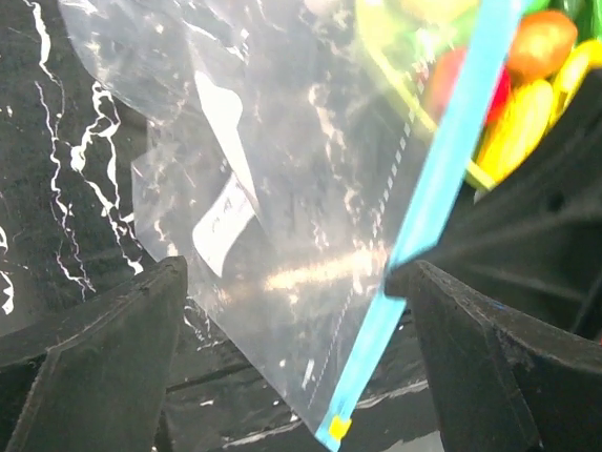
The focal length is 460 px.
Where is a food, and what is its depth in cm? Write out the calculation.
Position in the image: (544, 41)
Endpoints: (527, 82), (556, 11)
Span in pixels = √((556 - 527)² + (82 - 11)²) = 77 px
Actual span ≈ 6.6 cm
Distance = focal length · actual span / span in pixels = 460 · 6.6 / 77 = 39.4 cm
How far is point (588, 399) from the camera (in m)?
0.058
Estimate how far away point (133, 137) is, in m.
0.390
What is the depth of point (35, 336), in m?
0.084
